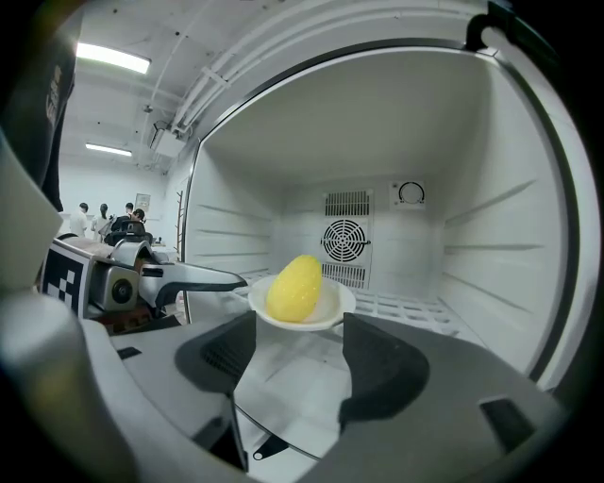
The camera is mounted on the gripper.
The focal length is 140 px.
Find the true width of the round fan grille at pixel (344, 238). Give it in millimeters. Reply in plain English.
From the image, the width of the round fan grille at pixel (344, 238) is estimated at 82 millimeters.
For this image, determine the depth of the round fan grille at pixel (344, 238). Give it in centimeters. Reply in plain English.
The z-distance from the camera to the round fan grille at pixel (344, 238) is 26.2 centimeters.
